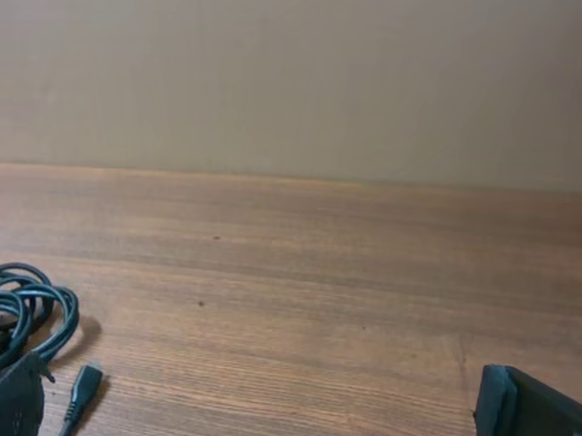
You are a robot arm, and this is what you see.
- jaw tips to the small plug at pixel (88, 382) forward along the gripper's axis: 163 millimeters
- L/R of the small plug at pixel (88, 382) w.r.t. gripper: Left
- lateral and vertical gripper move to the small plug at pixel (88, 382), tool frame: Left 122 millimeters / down 159 millimeters
